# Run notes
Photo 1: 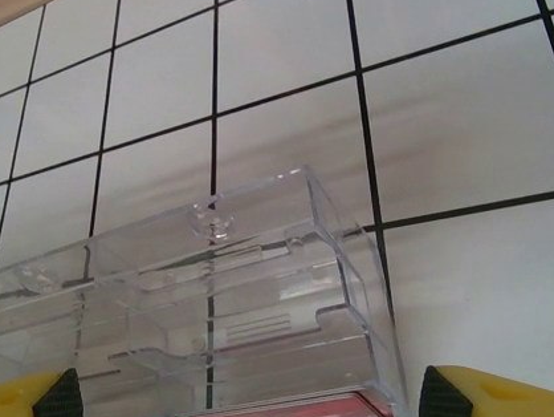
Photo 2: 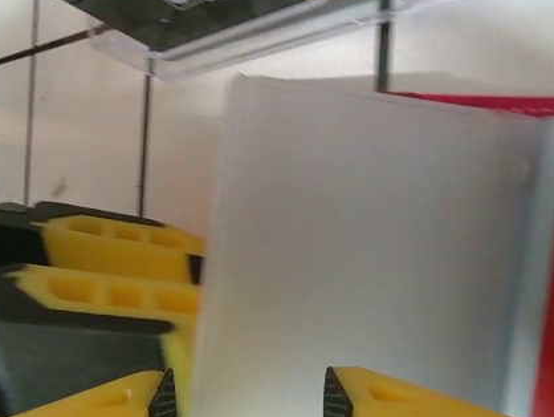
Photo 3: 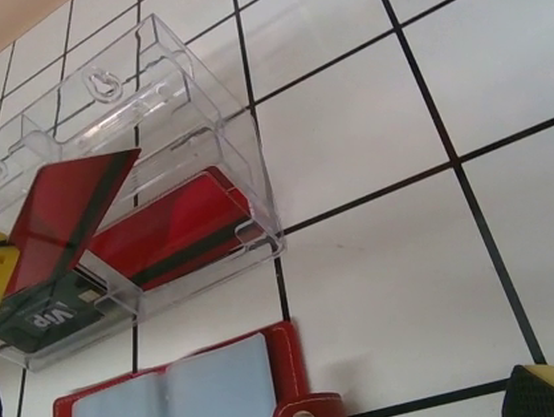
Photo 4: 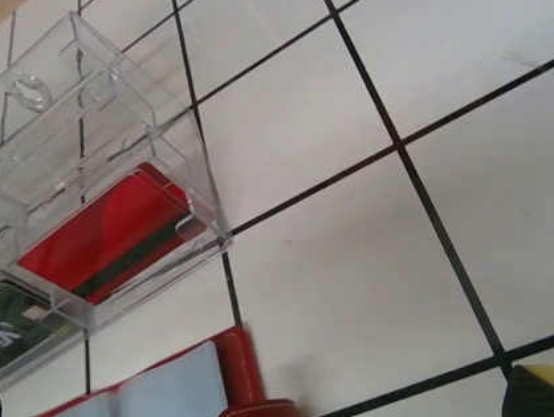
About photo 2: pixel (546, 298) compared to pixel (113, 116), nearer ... pixel (546, 298)
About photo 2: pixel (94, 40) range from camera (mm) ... 224
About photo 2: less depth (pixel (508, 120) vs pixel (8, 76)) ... pixel (508, 120)
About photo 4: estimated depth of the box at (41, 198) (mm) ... 372
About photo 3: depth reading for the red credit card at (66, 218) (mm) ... 216
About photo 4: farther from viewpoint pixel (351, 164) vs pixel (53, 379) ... pixel (53, 379)
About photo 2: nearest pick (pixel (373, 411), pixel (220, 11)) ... pixel (373, 411)
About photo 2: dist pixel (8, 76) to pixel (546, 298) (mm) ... 280
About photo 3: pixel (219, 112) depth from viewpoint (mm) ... 349
